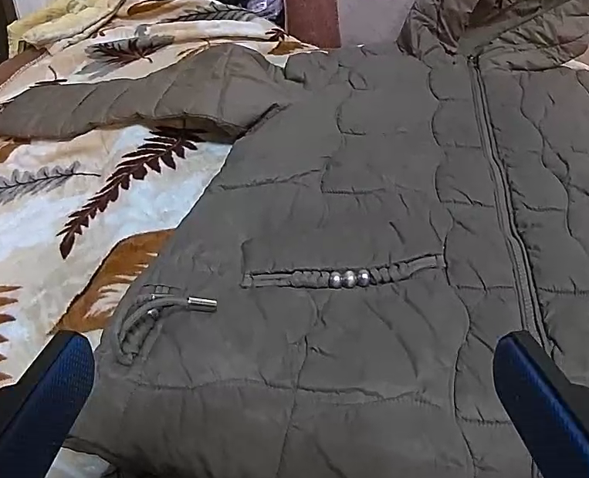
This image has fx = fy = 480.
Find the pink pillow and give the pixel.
This image doesn't seem to have a pink pillow in it.
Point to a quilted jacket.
<453, 268>
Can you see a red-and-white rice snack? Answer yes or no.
no
